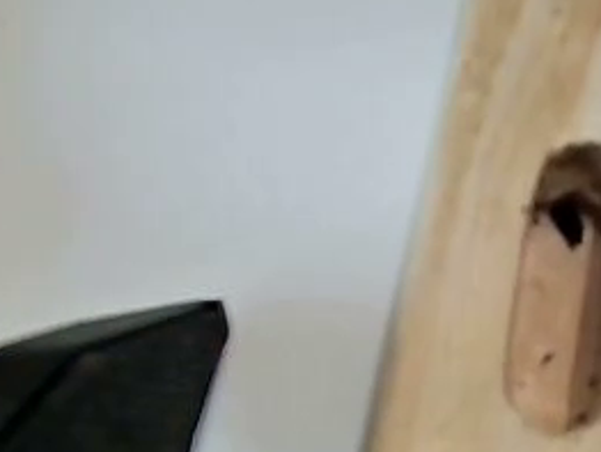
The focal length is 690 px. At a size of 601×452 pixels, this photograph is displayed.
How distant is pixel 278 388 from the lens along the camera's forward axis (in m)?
0.096

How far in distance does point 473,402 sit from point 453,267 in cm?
1.5

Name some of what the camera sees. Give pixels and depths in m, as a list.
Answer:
- loose leg (590, 63): 0.080 m

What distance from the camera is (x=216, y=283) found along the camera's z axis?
10.6 cm

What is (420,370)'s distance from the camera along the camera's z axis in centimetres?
7.3

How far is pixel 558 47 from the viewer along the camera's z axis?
0.082 meters

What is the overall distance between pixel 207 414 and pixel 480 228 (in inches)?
1.83

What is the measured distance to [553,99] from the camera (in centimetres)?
8.0

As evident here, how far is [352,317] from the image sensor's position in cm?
9.9

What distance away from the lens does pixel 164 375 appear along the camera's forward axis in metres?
0.083

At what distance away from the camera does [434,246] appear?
0.078 m

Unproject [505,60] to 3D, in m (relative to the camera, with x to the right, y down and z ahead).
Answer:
(0.025, -0.020, 0.083)

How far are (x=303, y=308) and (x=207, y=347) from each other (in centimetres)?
1.4

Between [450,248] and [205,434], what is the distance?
0.147 ft

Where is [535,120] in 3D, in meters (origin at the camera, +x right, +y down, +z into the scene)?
(0.027, -0.013, 0.080)
